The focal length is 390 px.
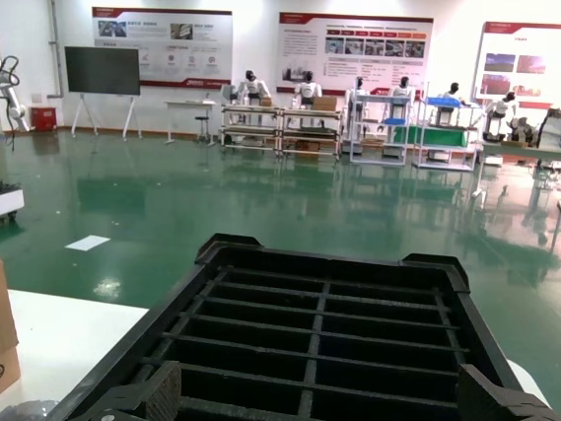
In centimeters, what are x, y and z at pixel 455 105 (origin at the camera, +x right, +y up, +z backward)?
(235.9, 140.6, -507.5)

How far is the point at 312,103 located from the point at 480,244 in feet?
11.524

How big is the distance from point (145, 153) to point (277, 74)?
2.400 metres

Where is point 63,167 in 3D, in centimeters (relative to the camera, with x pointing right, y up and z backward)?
(-257.7, 51.7, -465.5)

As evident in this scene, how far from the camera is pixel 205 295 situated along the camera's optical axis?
0.465m

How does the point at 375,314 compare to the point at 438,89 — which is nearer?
the point at 375,314

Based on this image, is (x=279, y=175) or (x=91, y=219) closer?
(x=91, y=219)

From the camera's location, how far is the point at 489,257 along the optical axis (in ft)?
9.070

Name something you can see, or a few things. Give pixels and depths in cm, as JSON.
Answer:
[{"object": "container", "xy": [321, 354], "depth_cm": 39.3}]

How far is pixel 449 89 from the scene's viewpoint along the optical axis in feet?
18.614

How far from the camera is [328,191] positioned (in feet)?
13.747

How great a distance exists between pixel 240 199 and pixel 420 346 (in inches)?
136.58

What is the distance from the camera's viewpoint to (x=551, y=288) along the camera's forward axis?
233.9 cm

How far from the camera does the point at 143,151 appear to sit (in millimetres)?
5779

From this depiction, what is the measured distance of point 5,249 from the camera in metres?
2.539

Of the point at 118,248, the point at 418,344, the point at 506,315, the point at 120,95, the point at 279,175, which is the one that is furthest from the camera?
the point at 120,95

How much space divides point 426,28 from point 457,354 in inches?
250.23

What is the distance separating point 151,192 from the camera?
3.910m
